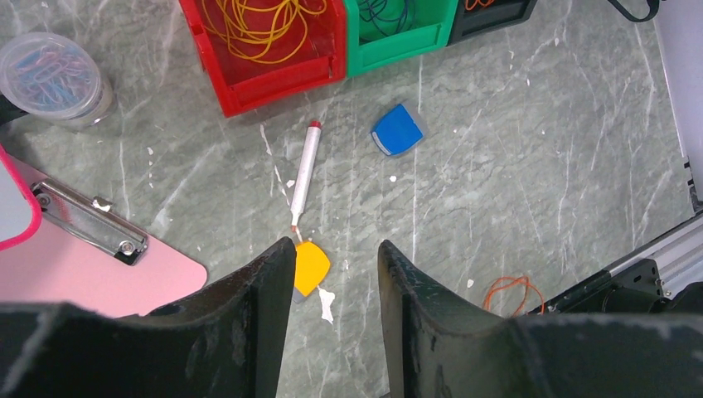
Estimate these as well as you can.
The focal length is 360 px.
Would panning the wrist camera slightly right bring the black bin @ column 489, row 20 nearer the image centre?
=> yes
To keep the part of the black bin @ column 489, row 20 in the shot while discarding one half, right or left, which half goes?
=> left
